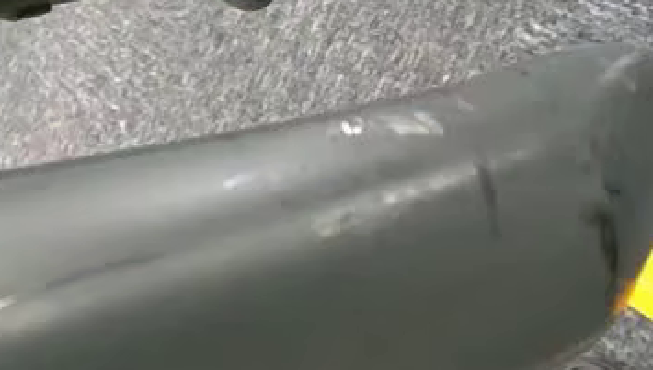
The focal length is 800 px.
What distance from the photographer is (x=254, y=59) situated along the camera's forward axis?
0.823 metres

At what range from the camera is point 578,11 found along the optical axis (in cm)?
60.1

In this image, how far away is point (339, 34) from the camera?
0.754 metres

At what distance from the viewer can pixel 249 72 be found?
82.3cm
